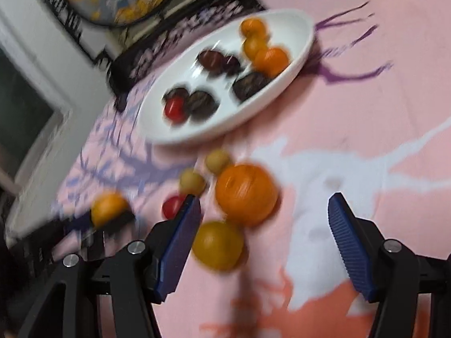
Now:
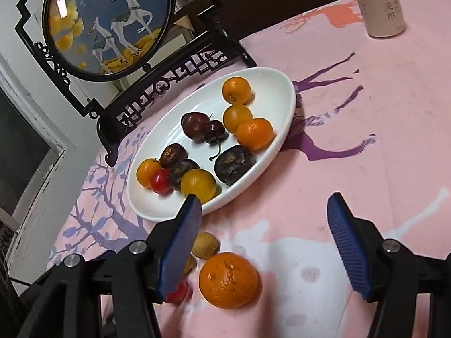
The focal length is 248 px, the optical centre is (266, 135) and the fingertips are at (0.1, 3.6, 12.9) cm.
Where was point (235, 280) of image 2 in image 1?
[254, 189]
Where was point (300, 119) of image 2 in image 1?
[317, 52]
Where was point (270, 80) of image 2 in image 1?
[287, 20]
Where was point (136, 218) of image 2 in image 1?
[145, 149]
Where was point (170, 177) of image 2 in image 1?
[184, 106]
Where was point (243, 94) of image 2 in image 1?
[260, 32]
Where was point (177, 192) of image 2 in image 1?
[192, 119]
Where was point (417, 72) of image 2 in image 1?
[429, 18]
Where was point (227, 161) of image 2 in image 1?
[244, 83]
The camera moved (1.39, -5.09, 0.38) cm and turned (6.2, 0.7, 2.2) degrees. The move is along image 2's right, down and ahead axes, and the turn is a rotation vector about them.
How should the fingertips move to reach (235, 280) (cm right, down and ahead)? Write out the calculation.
In image 1: (254, 189)
Lens distortion: too large to triangulate
Depth ≈ 14.9 cm
Right of the camera ≈ -2.1 cm
Down from the camera ≈ 10.0 cm
From the fingertips = (right, down, depth) - fingertips = (-2.1, 10.0, 14.9) - (0.1, 3.6, 12.9) = (-2.2, 6.4, 2.0) cm
Between the fingers? no
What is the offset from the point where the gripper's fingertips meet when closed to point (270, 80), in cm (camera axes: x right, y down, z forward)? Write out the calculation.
In image 1: (287, 20)
Lens distortion: too large to triangulate
Depth ≈ 32.9 cm
Right of the camera = (x - centre x) * depth / focal length = (270 - 266) * 32.9 / 248 = 0.5 cm
Down from the camera = (y - centre y) * depth / focal length = (80 - 135) * 32.9 / 248 = -7.3 cm
From the fingertips = (right, down, depth) - fingertips = (0.5, -7.3, 32.9) - (0.1, 3.6, 12.9) = (0.4, -10.9, 20.0) cm
Between the fingers? no
